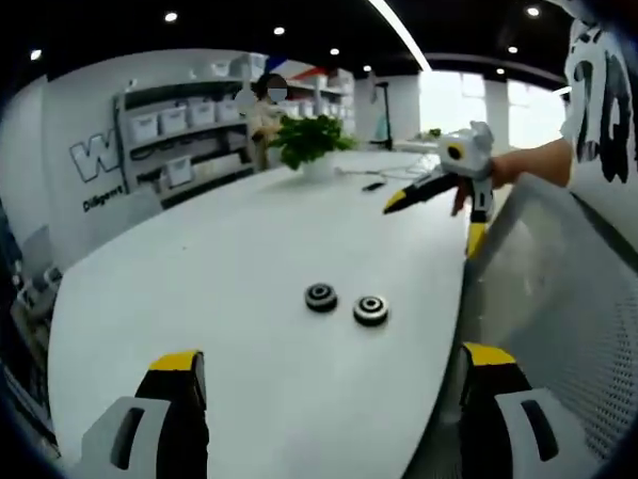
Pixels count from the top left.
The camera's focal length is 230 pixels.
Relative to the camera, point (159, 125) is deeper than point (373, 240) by 119 cm.
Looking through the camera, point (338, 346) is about 23 cm away.
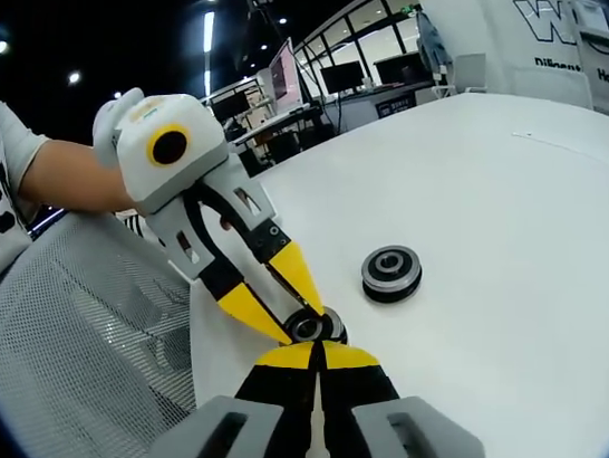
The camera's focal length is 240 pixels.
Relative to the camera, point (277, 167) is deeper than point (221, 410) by 57 cm.
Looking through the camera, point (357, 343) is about 13 cm away.
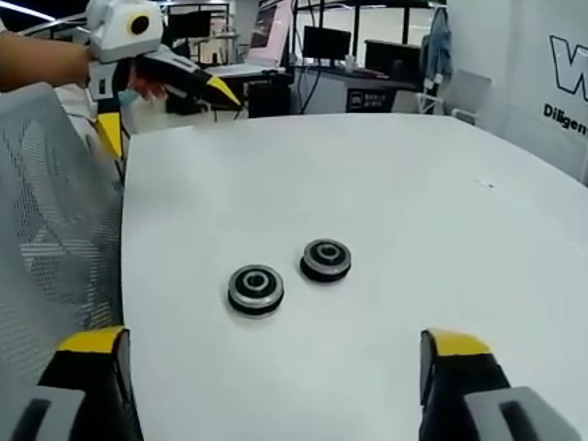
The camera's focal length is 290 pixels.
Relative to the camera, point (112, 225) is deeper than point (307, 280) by 4 cm.
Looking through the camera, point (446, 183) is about 45 cm away.
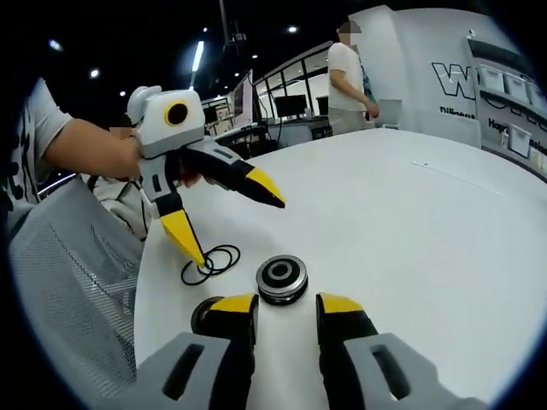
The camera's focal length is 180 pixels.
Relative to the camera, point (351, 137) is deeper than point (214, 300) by 56 cm.
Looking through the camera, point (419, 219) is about 18 cm away.
